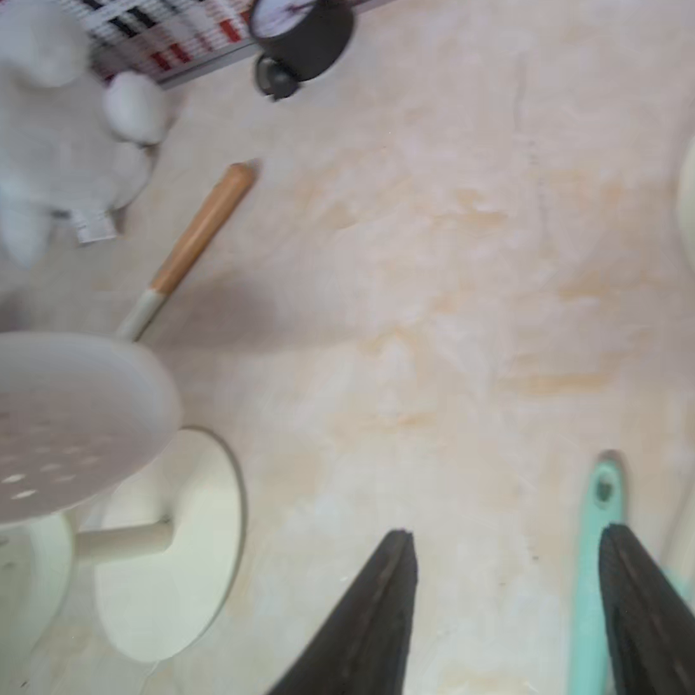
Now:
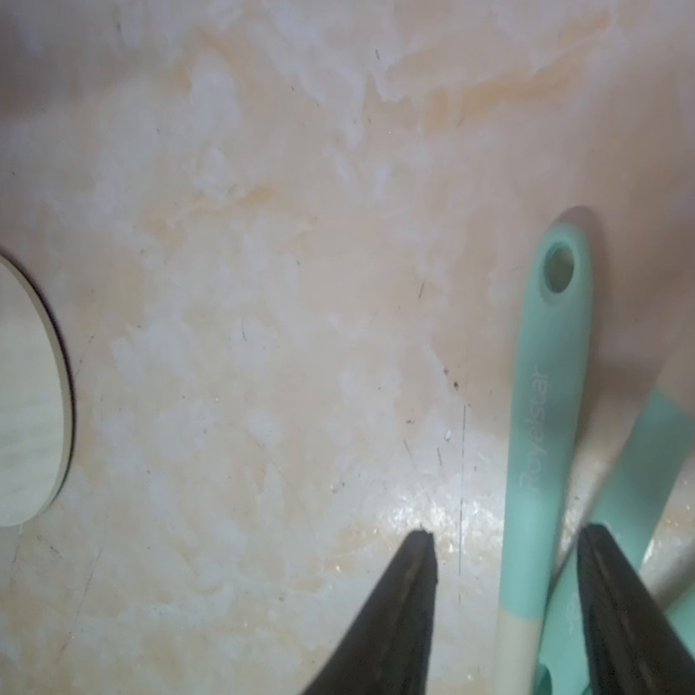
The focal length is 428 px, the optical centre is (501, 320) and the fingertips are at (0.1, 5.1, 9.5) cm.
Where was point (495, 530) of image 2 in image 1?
[561, 672]
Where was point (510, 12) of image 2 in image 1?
[575, 342]
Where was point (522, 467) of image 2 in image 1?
[582, 618]
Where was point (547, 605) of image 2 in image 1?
out of view
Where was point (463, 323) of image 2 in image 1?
[543, 516]
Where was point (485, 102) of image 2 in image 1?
[560, 385]
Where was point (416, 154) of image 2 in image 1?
[519, 408]
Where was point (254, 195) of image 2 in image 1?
[412, 420]
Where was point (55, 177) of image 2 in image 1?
[272, 393]
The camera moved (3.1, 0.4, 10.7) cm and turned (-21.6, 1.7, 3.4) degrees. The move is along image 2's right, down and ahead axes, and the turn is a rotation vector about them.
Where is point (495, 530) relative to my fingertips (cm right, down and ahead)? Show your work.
Same point in image 1: (561, 672)
Lens distortion: small, but non-square pixels can throw off triangulation
Depth by eye ≈ 14.7 cm
Right of the camera ≈ -0.2 cm
Down from the camera ≈ 6.7 cm
From the fingertips = (right, down, depth) - fingertips = (-0.2, 6.7, 14.7) - (0.1, 5.1, 9.5) = (-0.3, 1.6, 5.2) cm
Between the fingers? no
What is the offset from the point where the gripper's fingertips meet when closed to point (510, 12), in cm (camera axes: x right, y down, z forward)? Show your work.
Same point in image 1: (575, 342)
Lens distortion: small, but non-square pixels can throw off triangulation
Depth by eye ≈ 13.0 cm
Right of the camera ≈ 0.3 cm
Down from the camera ≈ -8.7 cm
From the fingertips = (right, down, depth) - fingertips = (0.3, -8.7, 13.0) - (0.1, 5.1, 9.5) = (0.2, -13.8, 3.5) cm
Between the fingers? no
